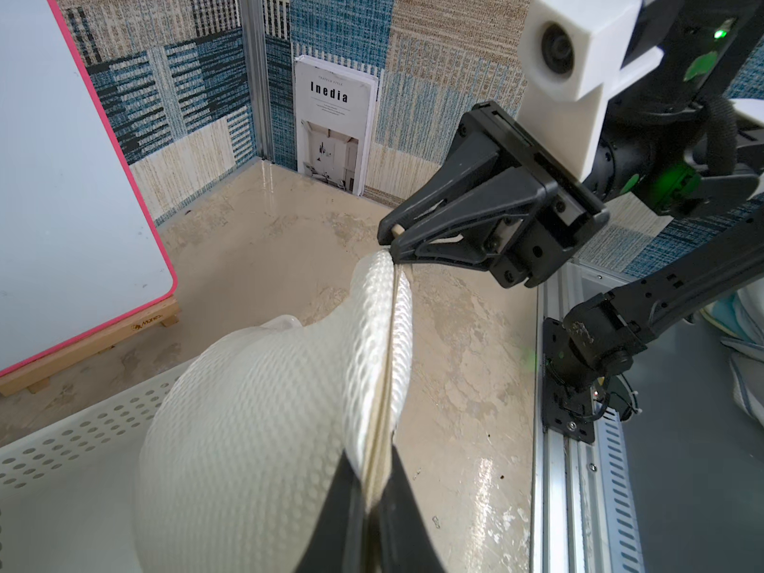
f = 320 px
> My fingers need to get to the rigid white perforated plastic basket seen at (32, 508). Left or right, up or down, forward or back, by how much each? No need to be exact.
0.33 m left, then 0.24 m down, then 0.12 m forward
